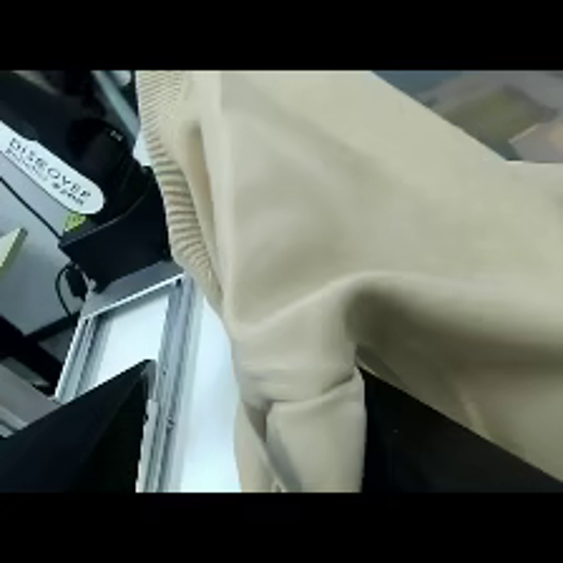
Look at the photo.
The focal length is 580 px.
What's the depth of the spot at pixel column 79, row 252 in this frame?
about 65.8 cm
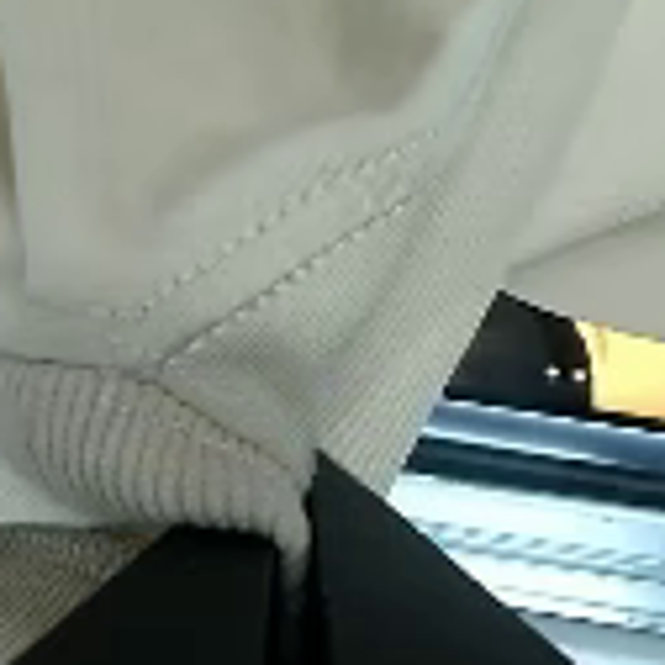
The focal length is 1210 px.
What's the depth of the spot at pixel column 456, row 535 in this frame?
about 36.9 cm
